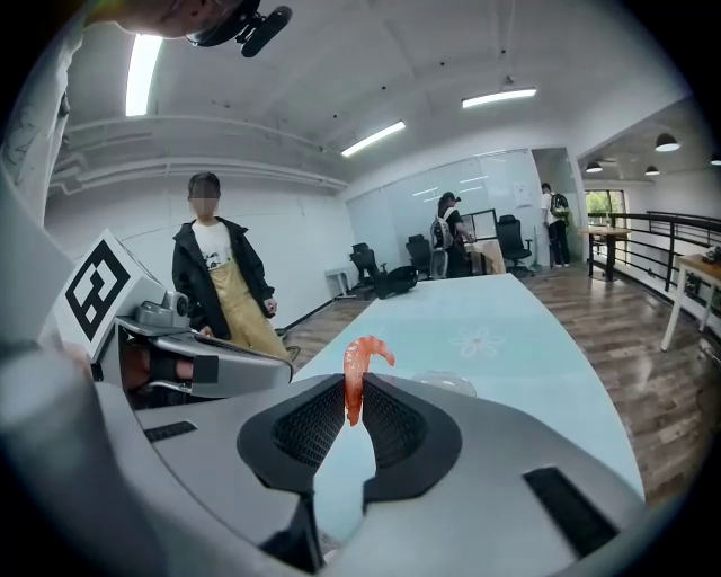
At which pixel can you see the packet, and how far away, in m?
I can't answer that: there isn't a packet in the photo.

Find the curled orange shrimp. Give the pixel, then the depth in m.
column 356, row 358, 0.11 m

